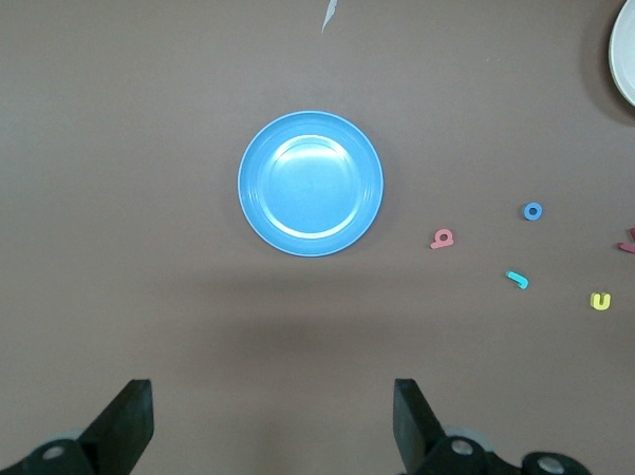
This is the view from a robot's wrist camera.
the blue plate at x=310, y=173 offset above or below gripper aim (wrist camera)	11.0 centimetres up
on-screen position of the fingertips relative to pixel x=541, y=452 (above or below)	above
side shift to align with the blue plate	2.3 centimetres right
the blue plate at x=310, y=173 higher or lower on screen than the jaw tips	higher
